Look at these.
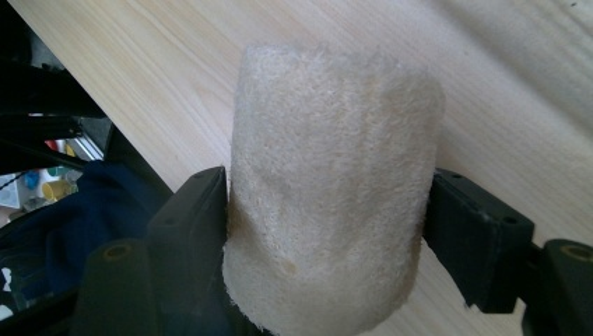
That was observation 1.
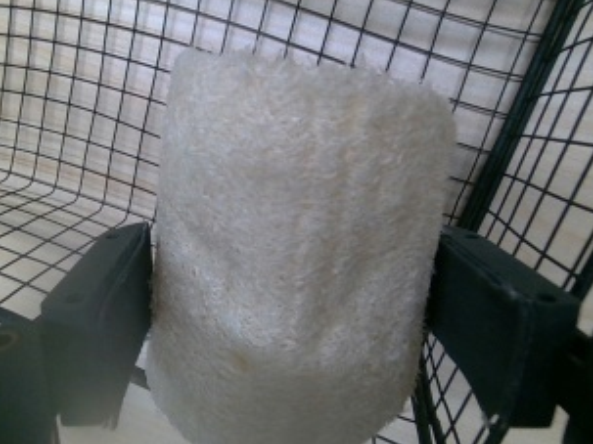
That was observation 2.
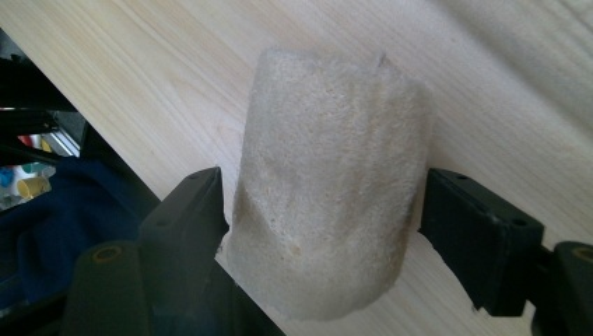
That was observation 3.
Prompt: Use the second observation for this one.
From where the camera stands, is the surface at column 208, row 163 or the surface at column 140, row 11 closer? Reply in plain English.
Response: The surface at column 208, row 163, by the look of it.

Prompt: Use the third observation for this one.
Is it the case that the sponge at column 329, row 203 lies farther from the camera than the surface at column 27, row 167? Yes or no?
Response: No

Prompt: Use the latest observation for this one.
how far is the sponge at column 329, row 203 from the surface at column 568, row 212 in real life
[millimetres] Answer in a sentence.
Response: It comes to 101mm.

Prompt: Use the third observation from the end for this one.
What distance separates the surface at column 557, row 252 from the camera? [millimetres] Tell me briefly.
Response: Around 62mm.

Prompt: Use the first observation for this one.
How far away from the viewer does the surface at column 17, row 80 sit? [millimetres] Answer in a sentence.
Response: It's 360mm away.

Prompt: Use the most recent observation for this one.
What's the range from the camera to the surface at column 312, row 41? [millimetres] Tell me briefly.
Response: Approximately 136mm.

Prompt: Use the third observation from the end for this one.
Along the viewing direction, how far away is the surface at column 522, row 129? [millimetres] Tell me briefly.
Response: About 117mm from the camera.

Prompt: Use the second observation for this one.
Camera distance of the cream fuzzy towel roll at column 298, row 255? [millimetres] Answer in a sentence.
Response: I'd say 71mm.

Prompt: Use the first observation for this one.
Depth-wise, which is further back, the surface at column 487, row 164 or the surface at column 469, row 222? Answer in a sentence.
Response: I think the surface at column 487, row 164.

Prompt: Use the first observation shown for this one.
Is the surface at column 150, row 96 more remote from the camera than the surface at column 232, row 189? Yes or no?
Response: Yes

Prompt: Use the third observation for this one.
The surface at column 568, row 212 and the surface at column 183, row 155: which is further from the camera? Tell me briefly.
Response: Farther: the surface at column 183, row 155

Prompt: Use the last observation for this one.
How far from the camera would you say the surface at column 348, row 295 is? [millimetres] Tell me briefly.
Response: 81mm, roughly.

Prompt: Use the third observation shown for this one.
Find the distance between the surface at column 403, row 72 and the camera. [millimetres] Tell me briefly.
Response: Depth: 124mm.

